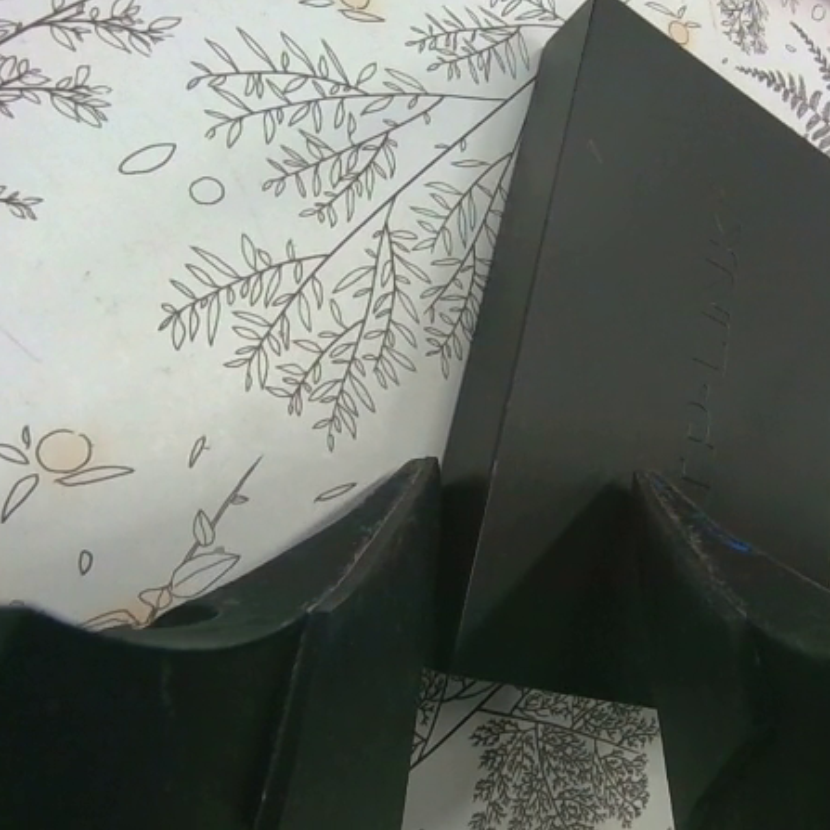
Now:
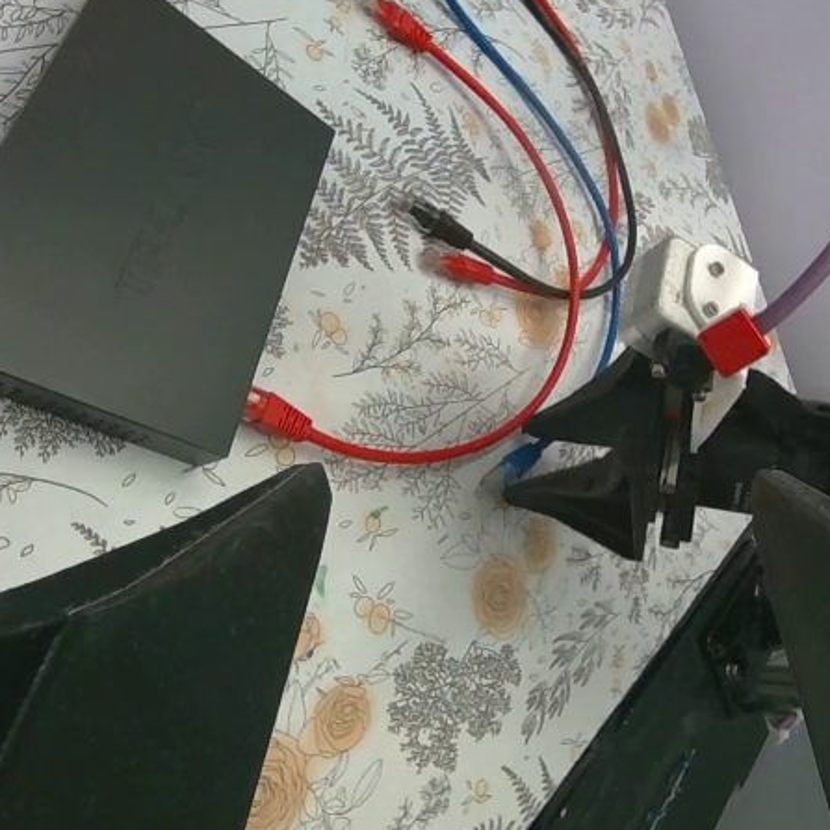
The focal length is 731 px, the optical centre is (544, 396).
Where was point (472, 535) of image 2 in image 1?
out of view
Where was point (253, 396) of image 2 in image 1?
hidden
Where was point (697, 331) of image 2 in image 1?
out of view
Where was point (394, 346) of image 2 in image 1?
out of view
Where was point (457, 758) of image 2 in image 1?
out of view
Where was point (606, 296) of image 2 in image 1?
out of view
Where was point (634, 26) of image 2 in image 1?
out of view
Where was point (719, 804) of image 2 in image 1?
out of view
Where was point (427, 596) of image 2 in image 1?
out of view
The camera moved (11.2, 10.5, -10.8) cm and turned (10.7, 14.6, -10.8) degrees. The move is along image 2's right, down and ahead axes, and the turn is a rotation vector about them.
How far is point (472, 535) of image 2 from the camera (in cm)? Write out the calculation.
Match in image 1: out of view, so can't triangulate
Depth by eye ≈ 37.6 cm
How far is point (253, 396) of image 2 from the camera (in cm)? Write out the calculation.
Match in image 1: hidden, so can't triangulate
Depth by eye ≈ 28.2 cm
